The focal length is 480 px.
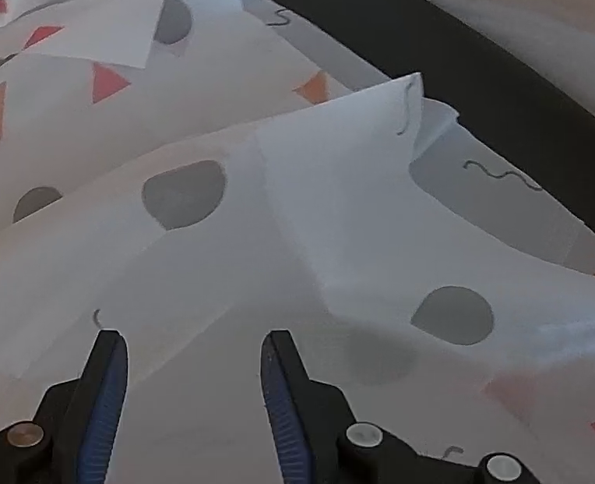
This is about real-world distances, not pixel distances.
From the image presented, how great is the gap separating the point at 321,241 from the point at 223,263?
0.04m

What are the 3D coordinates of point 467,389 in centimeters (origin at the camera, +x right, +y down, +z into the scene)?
(7.2, 6.0, 18.2)

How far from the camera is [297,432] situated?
85 mm

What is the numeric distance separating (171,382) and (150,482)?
4.3 cm

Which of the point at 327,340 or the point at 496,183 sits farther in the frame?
the point at 496,183

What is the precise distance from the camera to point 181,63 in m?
0.26

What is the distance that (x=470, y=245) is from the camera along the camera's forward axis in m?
0.21

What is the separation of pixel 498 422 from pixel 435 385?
0.03 meters

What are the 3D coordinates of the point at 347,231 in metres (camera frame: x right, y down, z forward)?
(0.018, -0.004, 0.174)

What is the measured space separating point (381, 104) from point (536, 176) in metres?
0.11

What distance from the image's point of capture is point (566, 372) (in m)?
0.18

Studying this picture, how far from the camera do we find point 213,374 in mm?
186

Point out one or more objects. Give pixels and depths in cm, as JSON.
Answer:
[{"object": "black chair", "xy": [554, 139], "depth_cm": 24.1}]

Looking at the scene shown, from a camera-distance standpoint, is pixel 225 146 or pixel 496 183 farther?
pixel 496 183

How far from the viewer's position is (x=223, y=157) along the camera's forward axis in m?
0.16

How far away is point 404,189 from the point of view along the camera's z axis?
22.2 cm

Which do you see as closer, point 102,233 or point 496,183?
point 102,233

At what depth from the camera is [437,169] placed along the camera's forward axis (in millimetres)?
233
